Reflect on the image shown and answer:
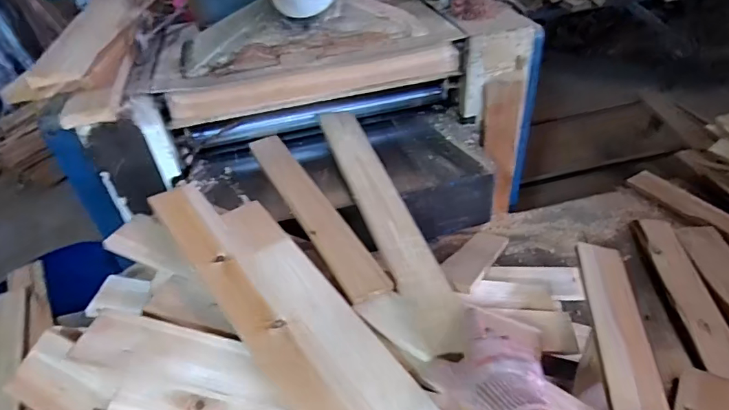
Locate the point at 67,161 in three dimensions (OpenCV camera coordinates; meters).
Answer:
(-0.501, -0.074, 0.795)

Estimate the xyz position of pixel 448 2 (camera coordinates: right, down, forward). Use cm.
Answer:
(16.3, -39.1, 90.9)

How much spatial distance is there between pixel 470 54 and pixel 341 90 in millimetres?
243

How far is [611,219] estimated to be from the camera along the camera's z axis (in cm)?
107.0

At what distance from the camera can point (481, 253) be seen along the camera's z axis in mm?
865

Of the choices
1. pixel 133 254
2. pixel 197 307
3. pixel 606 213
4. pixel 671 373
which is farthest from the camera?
pixel 606 213

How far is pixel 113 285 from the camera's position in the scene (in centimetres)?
67.2

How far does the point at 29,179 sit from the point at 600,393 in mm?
2583

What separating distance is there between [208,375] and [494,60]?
0.71m

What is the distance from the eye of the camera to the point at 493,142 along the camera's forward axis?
3.137 feet

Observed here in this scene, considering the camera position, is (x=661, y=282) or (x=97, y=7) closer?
(x=97, y=7)

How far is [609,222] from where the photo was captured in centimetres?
106.6

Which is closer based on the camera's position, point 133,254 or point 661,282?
point 133,254

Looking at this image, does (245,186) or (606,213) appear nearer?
(245,186)

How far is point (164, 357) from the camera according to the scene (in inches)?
21.47

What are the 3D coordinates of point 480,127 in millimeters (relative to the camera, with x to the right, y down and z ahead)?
(232, -155, 941)

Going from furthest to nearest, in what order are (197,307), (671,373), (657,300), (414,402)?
(657,300)
(671,373)
(197,307)
(414,402)

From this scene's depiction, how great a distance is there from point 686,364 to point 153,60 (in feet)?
3.46

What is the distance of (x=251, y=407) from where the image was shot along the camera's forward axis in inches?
20.93

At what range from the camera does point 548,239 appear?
102.2 centimetres

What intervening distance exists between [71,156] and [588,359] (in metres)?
0.85

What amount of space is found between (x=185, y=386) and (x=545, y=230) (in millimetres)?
801

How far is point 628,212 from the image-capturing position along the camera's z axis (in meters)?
1.07
